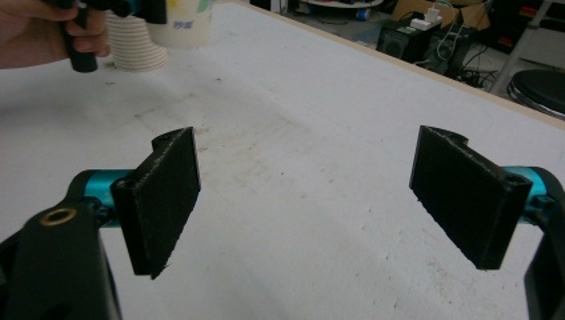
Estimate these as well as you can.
**Which is the closer of the two, the spot at (x=385, y=215) or the spot at (x=281, y=291)?**
the spot at (x=281, y=291)

**Tell me the distance from the viewpoint to the spot at (x=432, y=251). Report lengths in centimetres.**
About 21.4 cm from the camera.

**what is distance of the spot at (x=329, y=174) to the camera
Report lengths in centimetres.**
Around 26.8 cm.

**How far is the spot at (x=188, y=268) from me, looking through this camera (centimetres)?**
19.5 cm, roughly.

